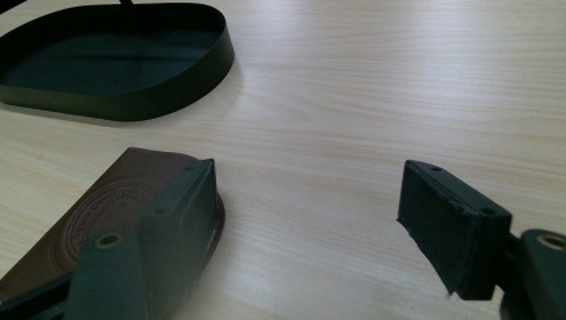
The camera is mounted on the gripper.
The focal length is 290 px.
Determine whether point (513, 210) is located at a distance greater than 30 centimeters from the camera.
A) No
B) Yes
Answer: A
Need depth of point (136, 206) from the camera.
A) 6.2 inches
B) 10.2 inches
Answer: A
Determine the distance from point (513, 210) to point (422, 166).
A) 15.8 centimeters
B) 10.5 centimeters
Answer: B
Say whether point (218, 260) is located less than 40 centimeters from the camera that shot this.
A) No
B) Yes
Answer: B
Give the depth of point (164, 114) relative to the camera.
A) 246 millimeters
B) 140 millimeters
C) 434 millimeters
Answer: A
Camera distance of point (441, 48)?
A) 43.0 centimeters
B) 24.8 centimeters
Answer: B
